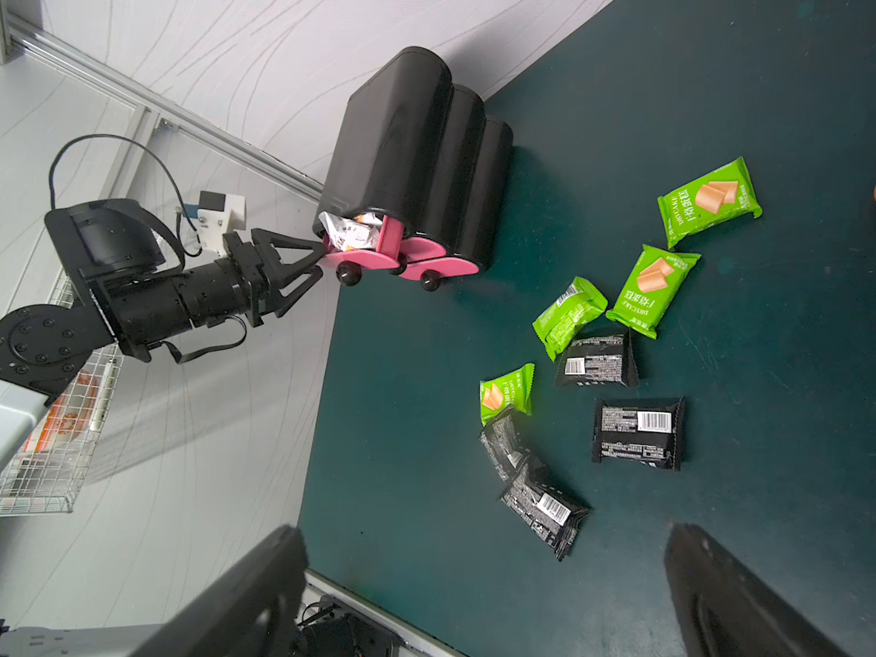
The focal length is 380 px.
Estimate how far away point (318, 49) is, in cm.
63.5
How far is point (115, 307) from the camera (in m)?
0.34
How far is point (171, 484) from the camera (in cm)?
69.2
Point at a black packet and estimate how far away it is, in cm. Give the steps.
Position in the image: (639, 427)
Opposite edges: (594, 428), (682, 434)
Size in the image = √((682 - 594)² + (434 - 428)²) = 88 px
Real size ≈ 7.1 cm
Depth = focal length · real size / size in the image = 380 · 7.1 / 88 = 30.7 cm
